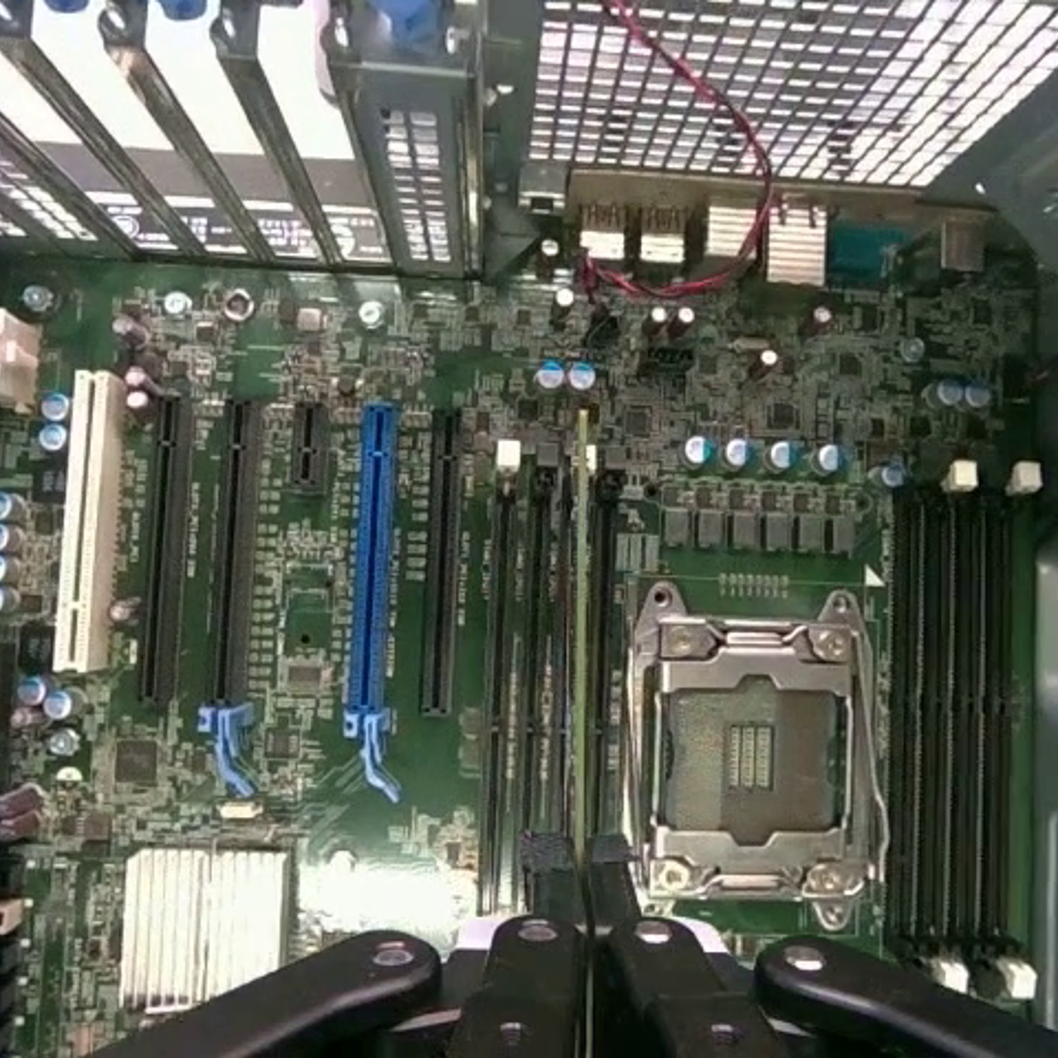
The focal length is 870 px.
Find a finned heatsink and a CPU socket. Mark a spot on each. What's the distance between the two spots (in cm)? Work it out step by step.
Finned heatsink: pixel (208, 929), depth: about 24.5 cm
CPU socket: pixel (746, 752), depth: about 26.1 cm
Offset in the image plane: about 16.3 cm
Depth offset = 26.1 - 24.5 = 1.6 cm
Total distance = sqrt(offset in the image plane^2 + depth offset^2) = sqrt(16.3^2 + 1.6^2) = 16.4 cm
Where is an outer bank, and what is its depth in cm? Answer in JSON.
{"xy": [966, 706], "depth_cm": 26.3}
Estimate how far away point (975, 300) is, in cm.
27.8
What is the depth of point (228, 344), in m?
0.262
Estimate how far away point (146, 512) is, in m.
0.257
